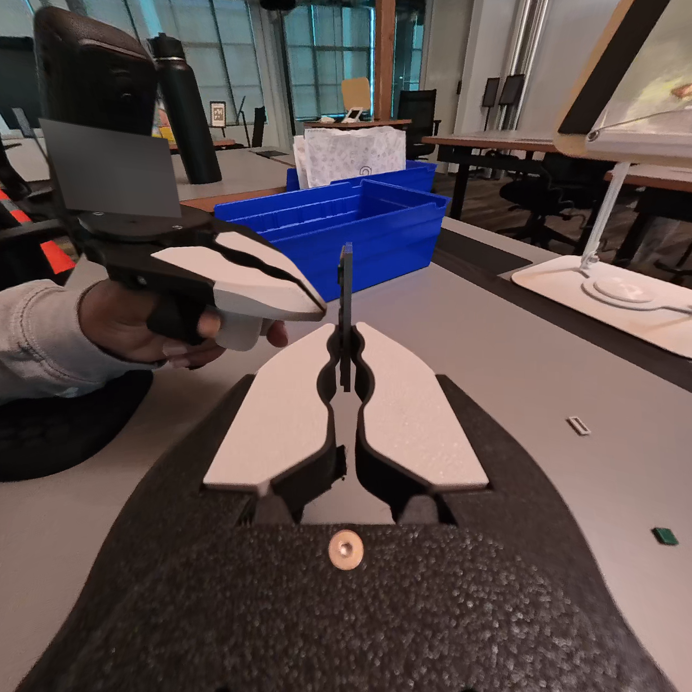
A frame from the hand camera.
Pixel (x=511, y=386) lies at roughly 26.6 cm from the camera.
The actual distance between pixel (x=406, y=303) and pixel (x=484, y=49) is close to 545.0 cm.
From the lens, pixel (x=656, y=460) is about 20.7 cm away.
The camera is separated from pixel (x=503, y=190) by 203.6 cm.
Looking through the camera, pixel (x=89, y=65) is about 12.8 cm away.
